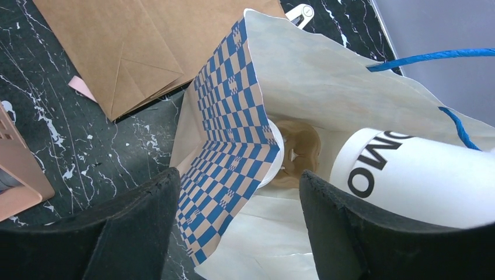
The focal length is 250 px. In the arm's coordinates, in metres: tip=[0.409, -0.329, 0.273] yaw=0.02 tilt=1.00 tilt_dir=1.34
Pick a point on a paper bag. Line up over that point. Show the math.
Paper bag: at (139, 44)
Spot straight below the gripper: (181, 165)
Error right in the picture ≈ -0.063 m
Error up in the picture ≈ 0.152 m
Picture right, in the arm's axes = (cos(yaw), sin(yaw)) = (cos(0.02), sin(0.02)) = (1.000, 0.020)
Picture up, in the arm's axes = (-sin(yaw), cos(yaw)) = (-0.020, 1.000)
Move = error right × picture right + error up × picture up = -0.063 × (1.000, 0.020) + 0.152 × (-0.020, 1.000) = (-0.066, 0.151) m
Goal = tip + move = (0.409, -0.329) + (-0.066, 0.151) = (0.343, -0.178) m
Distance to move = √((-0.066)² + 0.151²) = 0.165 m
Lined up already (within 0.02 m)? 0.165 ≥ 0.02, so no
